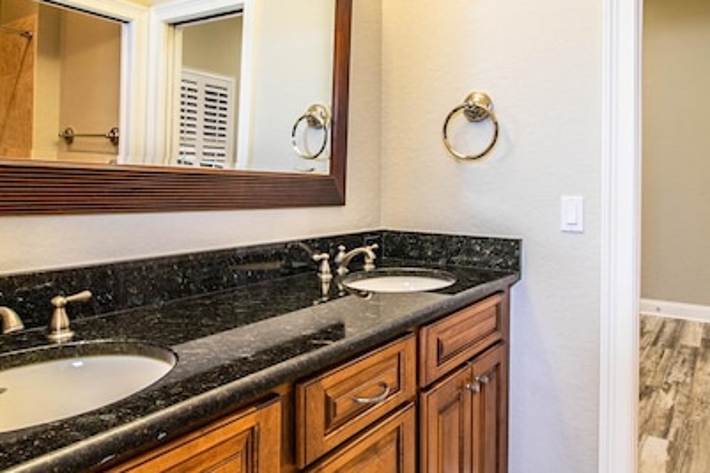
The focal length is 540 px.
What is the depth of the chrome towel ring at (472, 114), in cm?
196.4
